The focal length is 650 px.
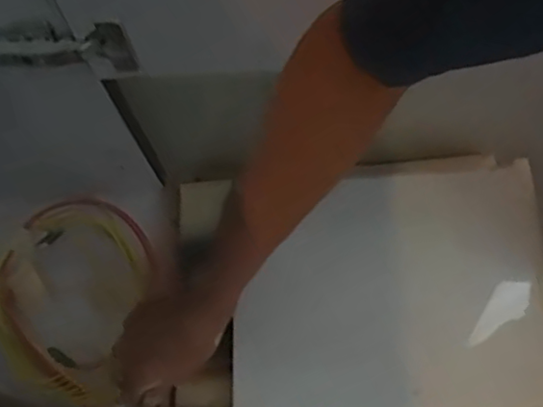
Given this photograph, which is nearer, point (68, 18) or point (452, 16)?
point (452, 16)

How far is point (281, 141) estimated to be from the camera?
1.478 feet

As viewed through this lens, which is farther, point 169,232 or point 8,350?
point 169,232

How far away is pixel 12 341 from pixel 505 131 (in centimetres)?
57.2

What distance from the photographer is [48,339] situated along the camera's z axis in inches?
26.88

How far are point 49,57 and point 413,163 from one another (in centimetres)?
40.4

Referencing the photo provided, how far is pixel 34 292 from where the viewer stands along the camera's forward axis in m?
0.68

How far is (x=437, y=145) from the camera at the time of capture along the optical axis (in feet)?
2.48

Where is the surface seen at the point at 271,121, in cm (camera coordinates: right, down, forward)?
(0.0, -5.5, 44.1)

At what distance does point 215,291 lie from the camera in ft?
1.74

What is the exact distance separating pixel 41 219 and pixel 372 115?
15.86 inches

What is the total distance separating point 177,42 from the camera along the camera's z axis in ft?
2.36

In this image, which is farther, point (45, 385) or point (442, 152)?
point (442, 152)

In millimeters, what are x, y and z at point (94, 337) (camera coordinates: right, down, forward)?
(-194, 148, 735)

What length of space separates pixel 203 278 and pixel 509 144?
417mm

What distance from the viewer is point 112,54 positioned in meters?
0.59

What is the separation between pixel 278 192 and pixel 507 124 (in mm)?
385

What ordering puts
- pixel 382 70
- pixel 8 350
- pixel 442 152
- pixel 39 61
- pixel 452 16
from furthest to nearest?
pixel 442 152
pixel 8 350
pixel 39 61
pixel 382 70
pixel 452 16

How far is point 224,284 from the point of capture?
1.717 feet

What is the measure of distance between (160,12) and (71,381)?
1.263ft

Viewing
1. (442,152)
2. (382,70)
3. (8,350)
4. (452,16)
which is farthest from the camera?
(442,152)

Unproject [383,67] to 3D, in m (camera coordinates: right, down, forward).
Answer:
(0.061, -0.073, 0.351)

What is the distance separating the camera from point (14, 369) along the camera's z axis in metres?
0.65
